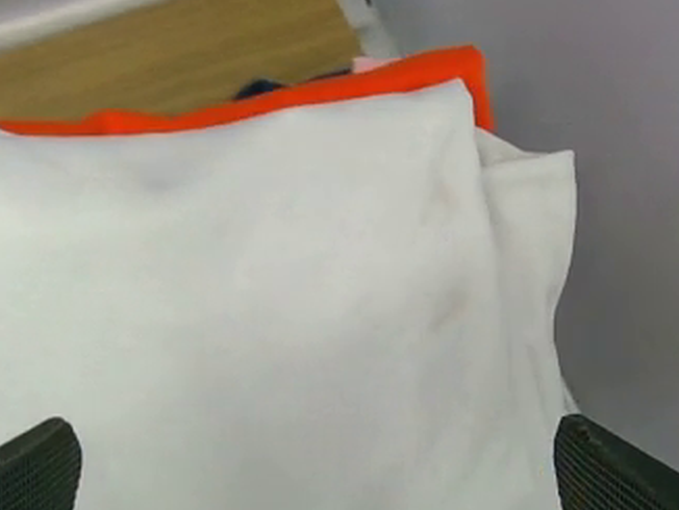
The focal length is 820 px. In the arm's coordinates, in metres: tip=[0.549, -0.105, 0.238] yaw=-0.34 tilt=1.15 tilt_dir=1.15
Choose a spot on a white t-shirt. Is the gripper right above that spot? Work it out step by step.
White t-shirt: at (155, 411)
Going straight down, the gripper lands at: (269, 481)
Error right in the image: about -0.034 m
Error up in the image: about 0.020 m
Image right, in the arm's axes = (cos(yaw), sin(yaw)) = (cos(-0.34), sin(-0.34)) = (0.943, -0.333)
Image up, in the arm's axes = (-sin(yaw), cos(yaw)) = (0.333, 0.943)
Move = error right * image right + error up * image up = -0.034 * (0.943, -0.333) + 0.020 * (0.333, 0.943) = (-0.025, 0.030) m
Target = tip + move = (0.549, -0.105) + (-0.025, 0.030) = (0.524, -0.075) m
Length of the move = sqrt((-0.025)^2 + 0.030^2) = 0.039 m
Lined up (within 0.02 m)? 0.039 >= 0.02, so no
